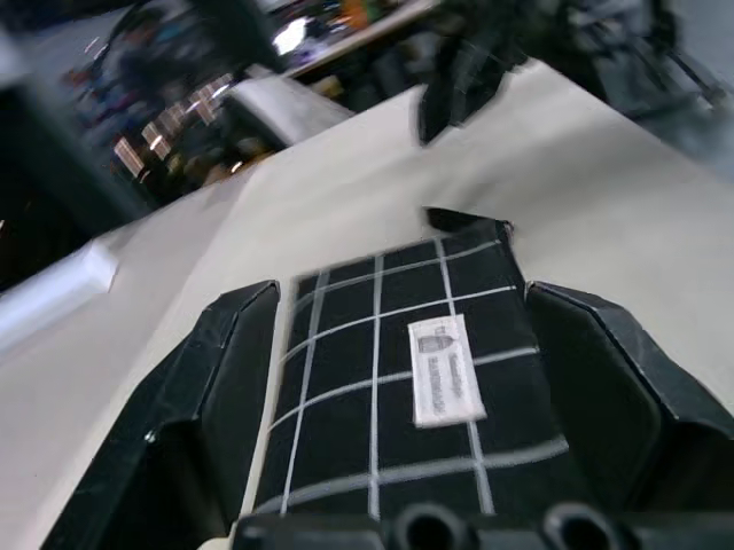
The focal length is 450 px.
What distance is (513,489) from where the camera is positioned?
0.140 meters

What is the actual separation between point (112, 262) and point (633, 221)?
0.609 metres

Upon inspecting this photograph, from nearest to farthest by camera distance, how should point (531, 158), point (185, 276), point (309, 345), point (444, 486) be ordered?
point (444, 486)
point (309, 345)
point (531, 158)
point (185, 276)

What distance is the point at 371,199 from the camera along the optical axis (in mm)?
378

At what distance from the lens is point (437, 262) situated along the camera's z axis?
0.835 ft

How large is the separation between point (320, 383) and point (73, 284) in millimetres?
437

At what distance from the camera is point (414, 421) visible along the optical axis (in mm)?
175

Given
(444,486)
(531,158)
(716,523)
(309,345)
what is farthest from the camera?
(531,158)

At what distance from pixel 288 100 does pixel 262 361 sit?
41.94 inches

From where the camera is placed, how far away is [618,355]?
0.225 feet

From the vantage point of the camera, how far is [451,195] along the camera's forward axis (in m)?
0.317

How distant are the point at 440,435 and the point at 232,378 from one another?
116 millimetres

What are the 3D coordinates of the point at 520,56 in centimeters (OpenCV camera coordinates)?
(8.7, -12.3, 24.9)

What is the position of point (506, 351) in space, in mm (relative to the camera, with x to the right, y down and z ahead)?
(58, 31, 185)

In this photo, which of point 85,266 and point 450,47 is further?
point 85,266

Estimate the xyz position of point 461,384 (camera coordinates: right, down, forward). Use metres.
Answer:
(0.039, 0.044, 0.181)

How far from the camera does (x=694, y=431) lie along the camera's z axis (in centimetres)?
5.9

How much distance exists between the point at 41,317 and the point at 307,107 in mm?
753

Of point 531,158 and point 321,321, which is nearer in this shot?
point 321,321

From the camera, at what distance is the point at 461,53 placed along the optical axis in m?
0.243

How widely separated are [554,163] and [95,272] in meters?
0.517

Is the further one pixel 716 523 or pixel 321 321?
pixel 321 321

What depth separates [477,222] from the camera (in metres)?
0.269
